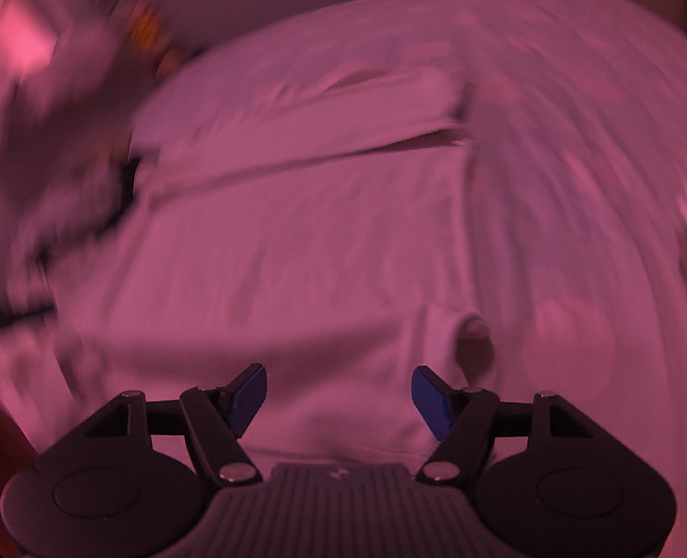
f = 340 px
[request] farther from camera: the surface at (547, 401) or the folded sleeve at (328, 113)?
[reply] The folded sleeve at (328, 113).
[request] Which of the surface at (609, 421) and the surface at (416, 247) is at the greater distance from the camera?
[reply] I think the surface at (416, 247).
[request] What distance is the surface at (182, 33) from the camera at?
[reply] It's 163.1cm away.
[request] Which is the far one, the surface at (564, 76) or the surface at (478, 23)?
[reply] The surface at (478, 23) is further away.
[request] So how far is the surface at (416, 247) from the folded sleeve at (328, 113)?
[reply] I get 27.7cm.
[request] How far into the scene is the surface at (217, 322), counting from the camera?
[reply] Estimated at 30.1cm.
